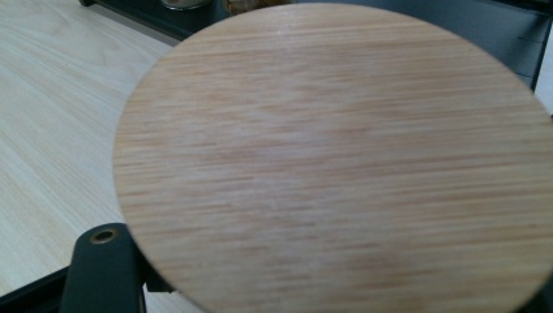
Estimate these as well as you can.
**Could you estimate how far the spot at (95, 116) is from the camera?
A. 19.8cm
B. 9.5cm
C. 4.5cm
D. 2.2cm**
A

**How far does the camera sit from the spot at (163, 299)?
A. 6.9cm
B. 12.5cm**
B

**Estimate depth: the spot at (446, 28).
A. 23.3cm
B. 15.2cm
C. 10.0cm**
A

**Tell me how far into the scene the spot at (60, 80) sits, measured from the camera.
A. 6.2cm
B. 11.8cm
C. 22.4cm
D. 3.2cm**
C

